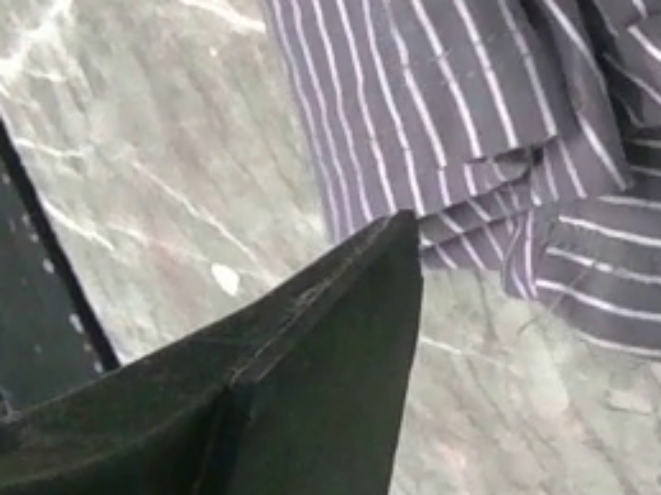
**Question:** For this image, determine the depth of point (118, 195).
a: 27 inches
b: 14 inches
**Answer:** b: 14 inches

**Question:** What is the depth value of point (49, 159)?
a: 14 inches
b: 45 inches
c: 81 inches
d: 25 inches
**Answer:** a: 14 inches

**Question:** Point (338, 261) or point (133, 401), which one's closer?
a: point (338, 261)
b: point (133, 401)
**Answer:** b: point (133, 401)

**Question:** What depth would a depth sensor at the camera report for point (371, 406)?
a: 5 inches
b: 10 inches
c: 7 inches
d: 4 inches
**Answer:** a: 5 inches

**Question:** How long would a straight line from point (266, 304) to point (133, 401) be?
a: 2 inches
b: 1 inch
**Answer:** b: 1 inch

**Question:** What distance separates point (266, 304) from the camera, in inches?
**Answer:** 5 inches

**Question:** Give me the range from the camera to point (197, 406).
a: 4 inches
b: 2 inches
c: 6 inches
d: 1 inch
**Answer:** a: 4 inches

